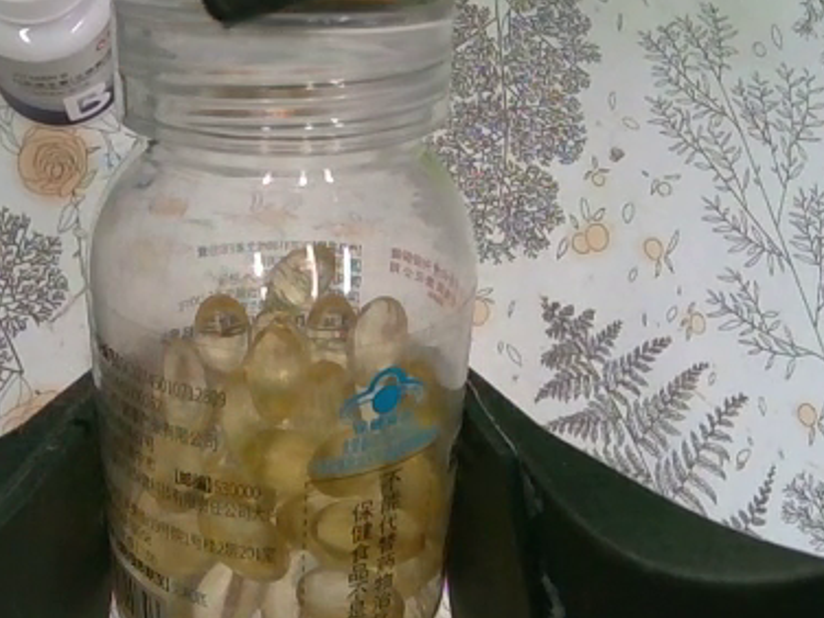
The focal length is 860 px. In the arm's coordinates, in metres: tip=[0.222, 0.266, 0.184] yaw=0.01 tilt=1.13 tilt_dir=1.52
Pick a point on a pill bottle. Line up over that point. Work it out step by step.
Pill bottle: pixel (283, 264)
Where the gripper would land: (284, 378)
Gap right in the image ≈ -0.008 m
Gap up in the image ≈ 0.005 m
Image right, in the arm's axes = (cos(yaw), sin(yaw)) = (cos(0.01), sin(0.01)) = (1.000, 0.010)
Image up, in the arm's axes = (-sin(yaw), cos(yaw)) = (-0.010, 1.000)
Move = gap right * image right + gap up * image up = -0.008 * (1.000, 0.010) + 0.005 * (-0.010, 1.000) = (-0.008, 0.005) m
New position = tip + move = (0.222, 0.266) + (-0.008, 0.005) = (0.214, 0.271) m
Distance to move = sqrt((-0.008)^2 + 0.005^2) = 0.009 m
Lined up to begin with (within 0.02 m)? 0.009 < 0.02, so yes
